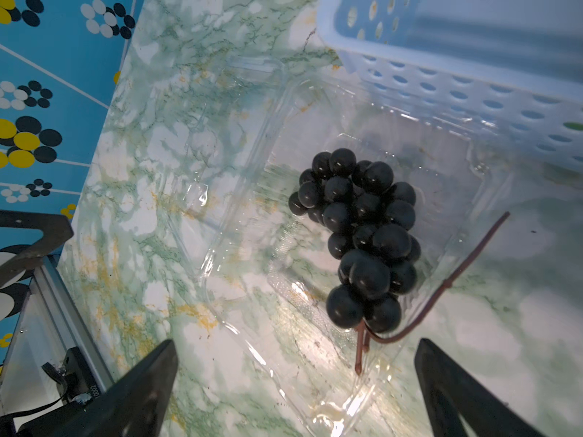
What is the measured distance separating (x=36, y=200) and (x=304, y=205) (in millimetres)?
527

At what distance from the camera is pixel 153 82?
32.9cm

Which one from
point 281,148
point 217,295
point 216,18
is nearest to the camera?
point 281,148

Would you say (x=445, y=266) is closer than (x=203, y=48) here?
Yes

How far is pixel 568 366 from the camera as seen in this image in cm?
13.2

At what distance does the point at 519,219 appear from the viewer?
14.5cm

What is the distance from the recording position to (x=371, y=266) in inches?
5.13

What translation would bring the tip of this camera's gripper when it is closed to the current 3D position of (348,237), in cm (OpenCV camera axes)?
(3.7, -3.8, 6.0)

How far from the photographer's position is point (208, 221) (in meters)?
0.259

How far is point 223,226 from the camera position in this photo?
0.249 metres

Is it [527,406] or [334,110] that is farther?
[334,110]

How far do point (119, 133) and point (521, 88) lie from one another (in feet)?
1.457

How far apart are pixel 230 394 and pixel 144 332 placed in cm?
14.1

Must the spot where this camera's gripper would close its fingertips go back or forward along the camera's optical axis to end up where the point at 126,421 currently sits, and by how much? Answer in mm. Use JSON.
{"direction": "back", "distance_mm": 22}

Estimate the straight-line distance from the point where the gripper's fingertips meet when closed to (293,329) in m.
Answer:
0.115

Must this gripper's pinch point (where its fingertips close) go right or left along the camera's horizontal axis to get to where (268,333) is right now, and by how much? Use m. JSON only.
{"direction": "left", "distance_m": 0.020}

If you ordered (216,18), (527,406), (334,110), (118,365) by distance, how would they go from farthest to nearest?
(118,365)
(216,18)
(334,110)
(527,406)

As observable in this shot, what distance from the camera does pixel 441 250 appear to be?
0.162m

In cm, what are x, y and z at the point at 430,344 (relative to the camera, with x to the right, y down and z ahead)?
(4.9, 4.1, 8.7)

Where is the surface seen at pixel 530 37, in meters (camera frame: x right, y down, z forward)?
(0.145, -0.103, 0.147)

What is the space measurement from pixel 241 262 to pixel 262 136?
11.5cm

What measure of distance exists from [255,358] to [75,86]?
491 mm

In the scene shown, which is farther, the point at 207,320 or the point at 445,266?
the point at 207,320

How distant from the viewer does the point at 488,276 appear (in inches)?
5.89

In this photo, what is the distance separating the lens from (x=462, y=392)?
0.067m

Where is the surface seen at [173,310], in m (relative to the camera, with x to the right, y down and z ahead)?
(-0.132, 0.096, 0.274)

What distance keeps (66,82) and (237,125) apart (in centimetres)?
35.7
